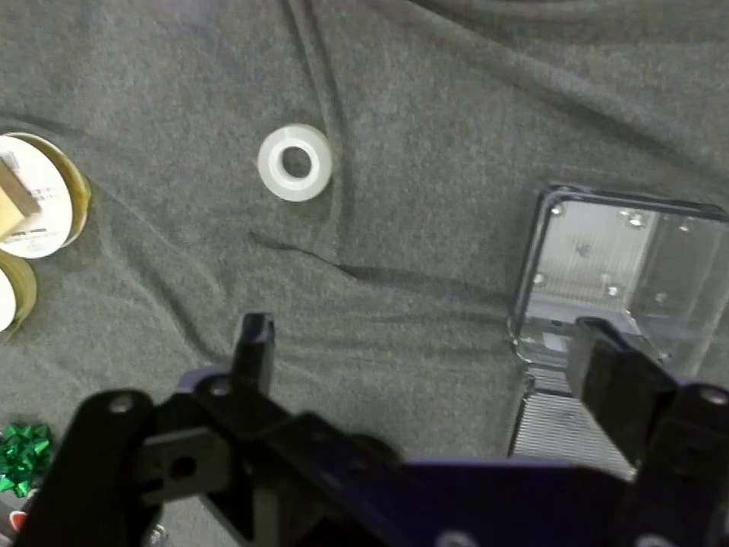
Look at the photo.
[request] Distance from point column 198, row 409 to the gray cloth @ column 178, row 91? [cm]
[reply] About 35.4 centimetres apart.
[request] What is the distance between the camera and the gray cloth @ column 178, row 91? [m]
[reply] It's 0.405 metres away.
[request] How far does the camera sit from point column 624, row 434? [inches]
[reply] The depth is 5.4 inches.
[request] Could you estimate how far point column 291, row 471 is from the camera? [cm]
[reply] Roughly 8.6 centimetres.
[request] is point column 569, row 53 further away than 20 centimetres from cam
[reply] Yep
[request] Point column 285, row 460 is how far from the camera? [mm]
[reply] 86 millimetres.
